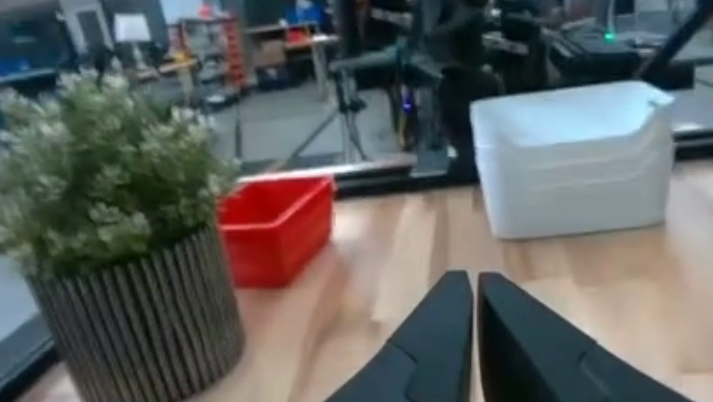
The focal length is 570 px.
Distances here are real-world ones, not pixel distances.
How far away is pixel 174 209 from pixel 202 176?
3.0cm

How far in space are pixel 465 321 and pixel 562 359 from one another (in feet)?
0.054

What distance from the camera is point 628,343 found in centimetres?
36.5

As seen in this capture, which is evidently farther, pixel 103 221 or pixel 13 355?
pixel 13 355

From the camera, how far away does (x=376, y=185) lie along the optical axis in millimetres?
755

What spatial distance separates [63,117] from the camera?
1.330 feet

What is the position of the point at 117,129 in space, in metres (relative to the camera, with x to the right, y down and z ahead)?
(-0.165, -0.050, 0.413)

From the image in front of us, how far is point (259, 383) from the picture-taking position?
1.400 feet

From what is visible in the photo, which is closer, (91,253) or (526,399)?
(526,399)

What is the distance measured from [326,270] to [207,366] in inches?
6.46

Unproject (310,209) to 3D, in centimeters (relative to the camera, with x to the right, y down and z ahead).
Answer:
(-4.6, 0.9, 60.0)

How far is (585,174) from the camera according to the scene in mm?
525

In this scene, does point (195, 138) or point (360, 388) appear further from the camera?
point (195, 138)

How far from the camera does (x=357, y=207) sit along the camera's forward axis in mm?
706

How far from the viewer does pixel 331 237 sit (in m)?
0.635

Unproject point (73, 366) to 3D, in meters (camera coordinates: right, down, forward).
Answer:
(-0.203, 0.120, 0.433)

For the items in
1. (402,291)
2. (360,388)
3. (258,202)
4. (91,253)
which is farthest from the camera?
(258,202)

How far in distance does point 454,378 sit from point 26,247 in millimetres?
407

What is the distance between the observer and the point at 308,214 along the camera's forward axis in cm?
59.9

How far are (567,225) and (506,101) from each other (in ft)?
0.650

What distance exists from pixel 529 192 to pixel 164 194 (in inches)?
13.00

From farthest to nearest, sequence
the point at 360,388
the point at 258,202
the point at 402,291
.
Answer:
the point at 258,202 > the point at 402,291 > the point at 360,388

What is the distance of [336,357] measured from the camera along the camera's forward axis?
432mm
